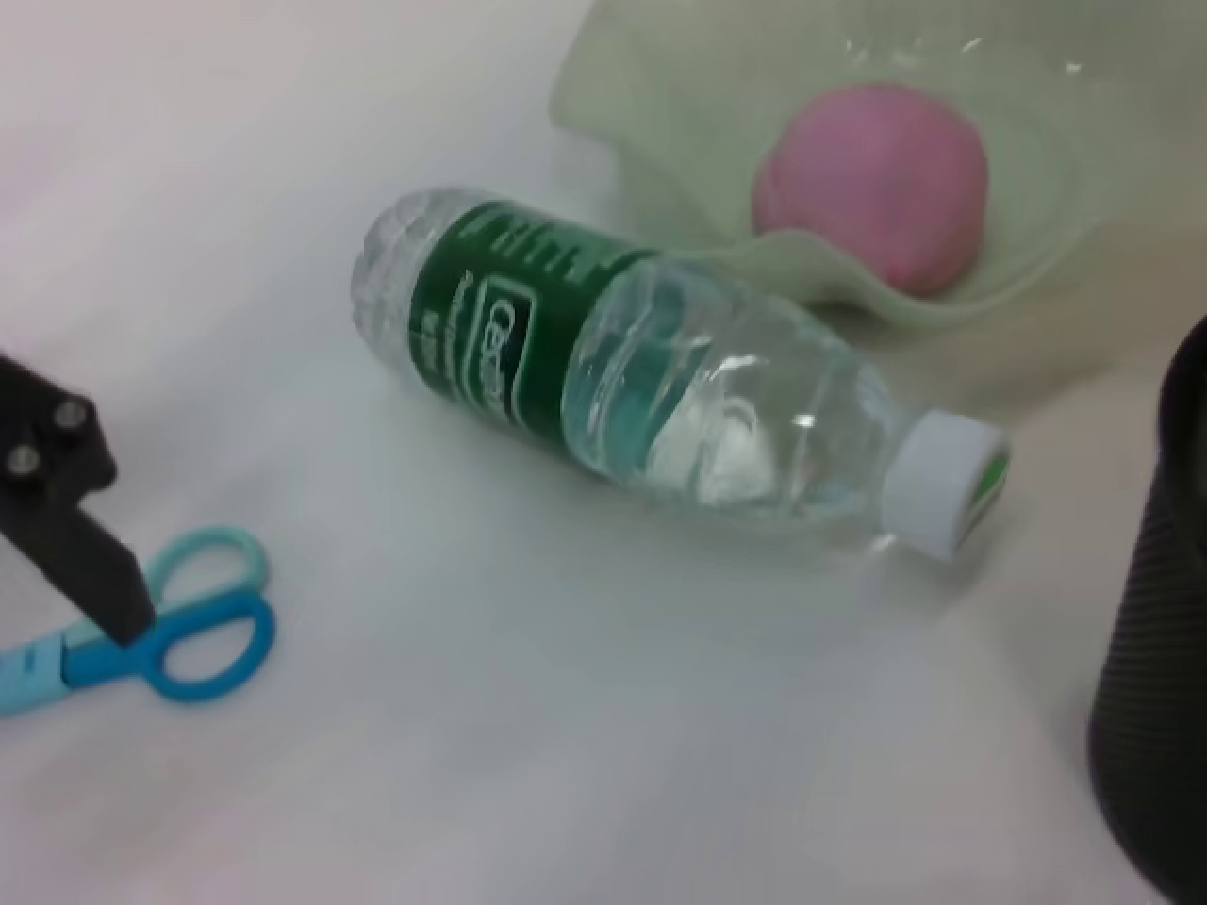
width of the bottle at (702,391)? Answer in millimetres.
around 55 millimetres

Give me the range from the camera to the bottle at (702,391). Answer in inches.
around 10.4 inches

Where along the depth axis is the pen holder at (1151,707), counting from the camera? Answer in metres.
around 0.196 metres

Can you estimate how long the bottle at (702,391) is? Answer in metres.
around 0.178 metres

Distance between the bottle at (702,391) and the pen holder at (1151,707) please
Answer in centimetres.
around 11.3 centimetres

